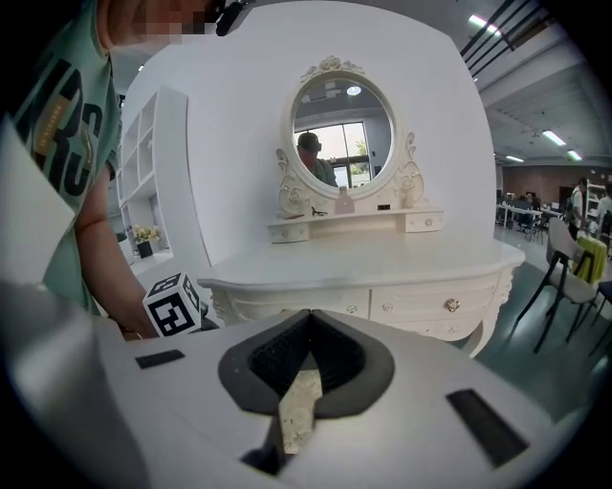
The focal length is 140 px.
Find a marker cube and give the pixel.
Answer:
(176, 304)

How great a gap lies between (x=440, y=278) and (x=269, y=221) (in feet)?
1.902

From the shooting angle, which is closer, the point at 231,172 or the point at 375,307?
the point at 375,307

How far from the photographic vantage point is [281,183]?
1.701ft

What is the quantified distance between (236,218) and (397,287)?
2.040 feet

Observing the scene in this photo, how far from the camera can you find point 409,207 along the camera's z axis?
1.457 feet

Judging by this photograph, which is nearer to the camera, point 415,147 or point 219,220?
point 415,147

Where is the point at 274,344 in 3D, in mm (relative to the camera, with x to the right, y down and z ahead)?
(-18, 55, 67)

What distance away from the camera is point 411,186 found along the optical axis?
429mm

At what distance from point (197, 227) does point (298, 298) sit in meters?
0.646

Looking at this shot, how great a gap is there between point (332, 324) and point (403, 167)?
1.834 feet

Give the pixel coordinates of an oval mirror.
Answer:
(341, 133)

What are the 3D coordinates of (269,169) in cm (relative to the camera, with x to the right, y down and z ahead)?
(-14.8, -27.9, 50.8)

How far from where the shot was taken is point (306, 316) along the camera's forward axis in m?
0.097

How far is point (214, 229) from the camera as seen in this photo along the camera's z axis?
2.008 ft

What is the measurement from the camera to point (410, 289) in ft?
0.959

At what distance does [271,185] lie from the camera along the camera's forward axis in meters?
0.521

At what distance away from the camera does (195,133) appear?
1.625 ft

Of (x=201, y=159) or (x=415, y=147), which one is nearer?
(x=415, y=147)
